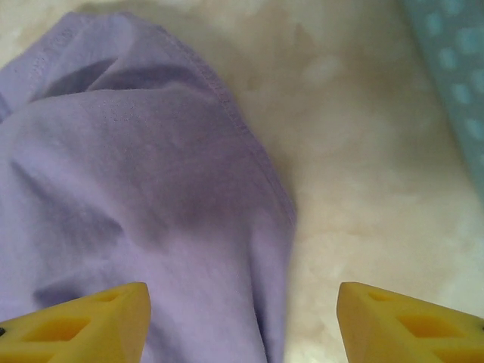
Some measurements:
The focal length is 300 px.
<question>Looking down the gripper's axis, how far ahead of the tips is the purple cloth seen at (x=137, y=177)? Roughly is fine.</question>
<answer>0.04 meters from the fingertips.</answer>
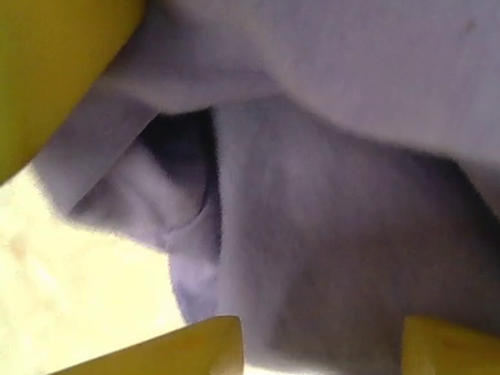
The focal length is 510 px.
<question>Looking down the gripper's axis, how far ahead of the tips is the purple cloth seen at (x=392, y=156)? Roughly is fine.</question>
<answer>0.01 meters from the fingertips.</answer>
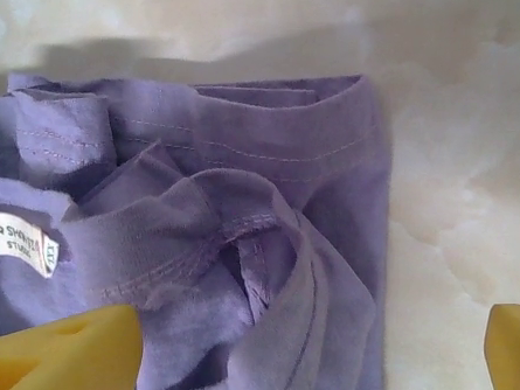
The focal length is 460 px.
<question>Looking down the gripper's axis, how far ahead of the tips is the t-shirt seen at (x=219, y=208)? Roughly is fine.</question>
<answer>0.05 meters from the fingertips.</answer>
